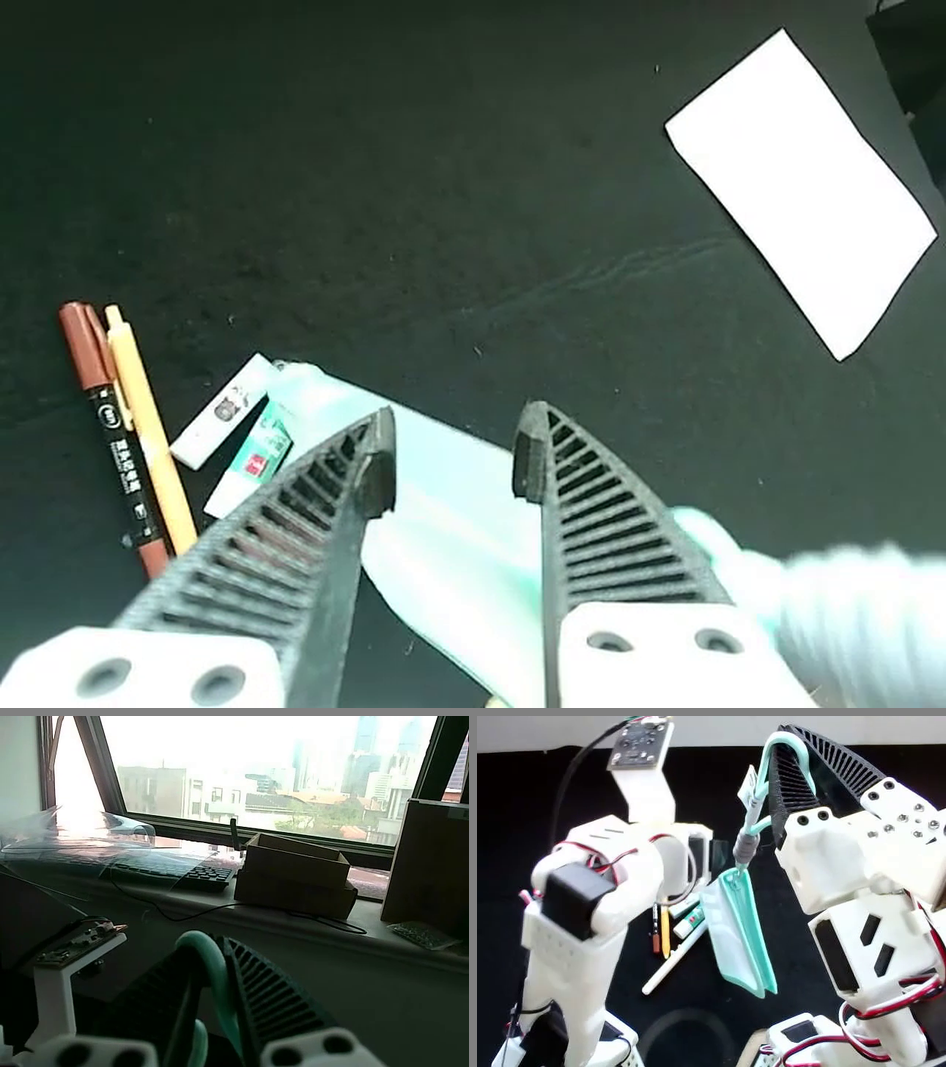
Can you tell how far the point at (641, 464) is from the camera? 39.1cm
